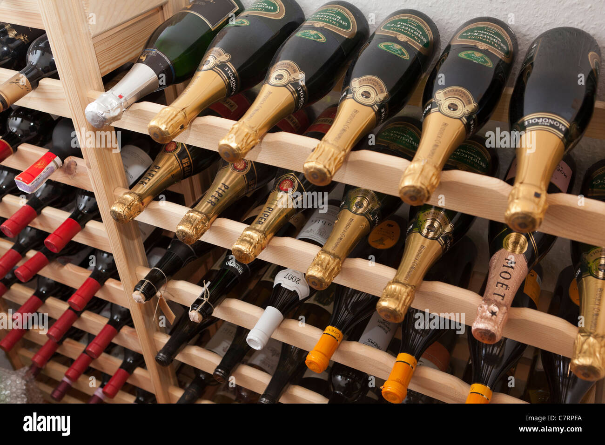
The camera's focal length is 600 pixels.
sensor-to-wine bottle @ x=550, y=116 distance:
70.3 centimetres
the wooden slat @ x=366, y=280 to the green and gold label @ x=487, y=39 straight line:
36.0 centimetres
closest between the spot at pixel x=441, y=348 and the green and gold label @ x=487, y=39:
the green and gold label @ x=487, y=39
